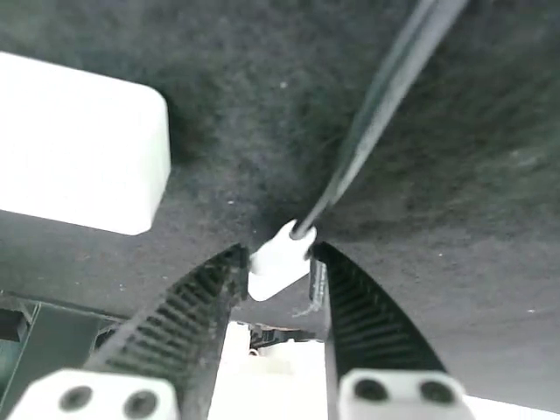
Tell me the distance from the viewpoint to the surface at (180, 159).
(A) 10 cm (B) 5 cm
(A)
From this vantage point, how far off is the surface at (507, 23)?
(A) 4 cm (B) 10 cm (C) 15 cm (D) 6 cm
(D)
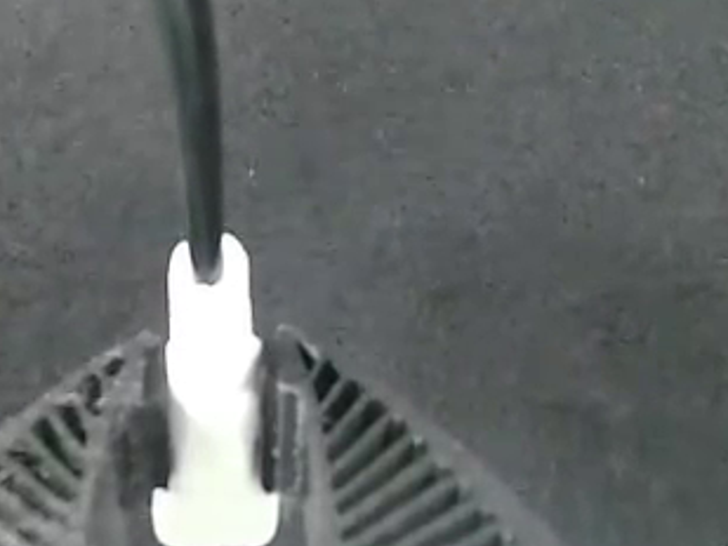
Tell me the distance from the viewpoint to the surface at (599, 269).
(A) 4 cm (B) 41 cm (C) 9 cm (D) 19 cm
(D)
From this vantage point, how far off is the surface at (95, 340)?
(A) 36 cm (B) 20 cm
(B)
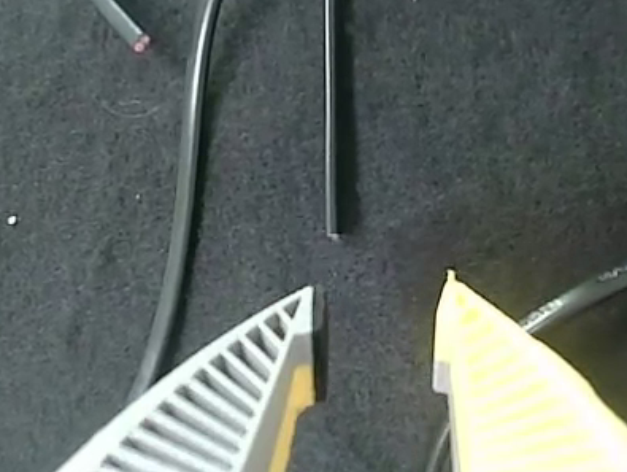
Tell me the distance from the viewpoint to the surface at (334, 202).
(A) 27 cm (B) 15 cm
(B)
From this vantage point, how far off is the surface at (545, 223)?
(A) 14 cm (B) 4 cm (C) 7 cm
(A)
